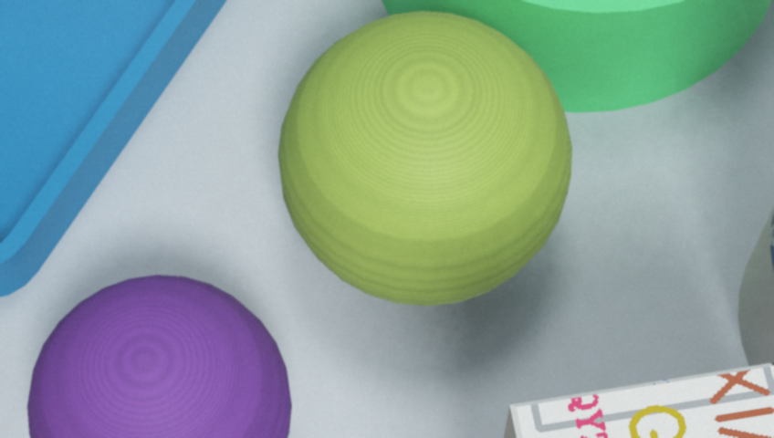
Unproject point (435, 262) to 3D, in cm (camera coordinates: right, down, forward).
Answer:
(1.0, 0.9, 38.0)

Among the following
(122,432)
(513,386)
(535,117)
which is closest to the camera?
(122,432)

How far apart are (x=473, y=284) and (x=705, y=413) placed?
0.414 feet

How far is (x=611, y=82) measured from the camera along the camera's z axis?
433 millimetres

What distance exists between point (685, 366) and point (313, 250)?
0.308 ft

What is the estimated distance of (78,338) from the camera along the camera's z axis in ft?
1.200

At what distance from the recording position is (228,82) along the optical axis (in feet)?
1.478

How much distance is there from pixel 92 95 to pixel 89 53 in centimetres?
1.2

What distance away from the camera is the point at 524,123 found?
1.242ft

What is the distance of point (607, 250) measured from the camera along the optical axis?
431 mm

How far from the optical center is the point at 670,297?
1.396 ft

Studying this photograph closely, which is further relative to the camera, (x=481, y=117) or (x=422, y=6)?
(x=422, y=6)

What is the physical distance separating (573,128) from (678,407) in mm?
184

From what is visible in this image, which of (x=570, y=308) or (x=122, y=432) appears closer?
(x=122, y=432)

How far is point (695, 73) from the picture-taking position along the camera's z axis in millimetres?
444

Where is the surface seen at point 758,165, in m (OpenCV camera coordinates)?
(0.092, -0.013, 0.440)

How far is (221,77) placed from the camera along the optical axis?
0.451 meters
